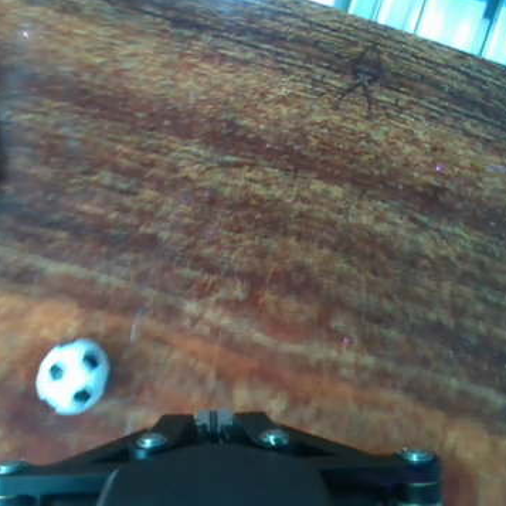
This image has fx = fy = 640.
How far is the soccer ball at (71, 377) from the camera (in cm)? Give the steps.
Physical size: about 3.6 cm
Edges: (48, 401), (100, 349)
Size in the image = sqrt((100 - 48)^2 + (401 - 349)^2) = 74 px
Depth = focal length * physical size / size in the image = 640 * 3.6 / 74 = 31.1 cm
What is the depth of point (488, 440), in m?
0.37
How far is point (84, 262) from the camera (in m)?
0.35
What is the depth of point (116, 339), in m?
0.35
